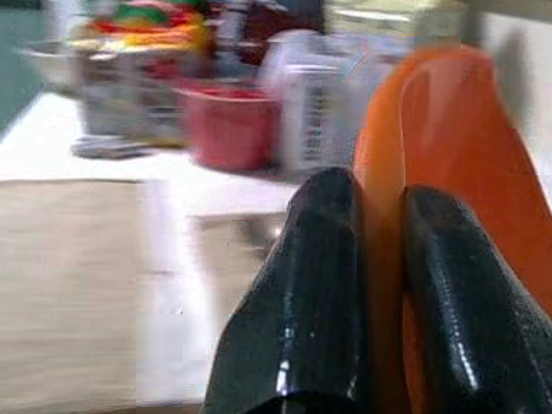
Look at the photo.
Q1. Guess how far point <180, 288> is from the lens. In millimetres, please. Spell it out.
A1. four hundred eight millimetres

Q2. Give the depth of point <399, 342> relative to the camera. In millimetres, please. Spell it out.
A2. seventy-four millimetres

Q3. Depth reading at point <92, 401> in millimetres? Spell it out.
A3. three hundred six millimetres

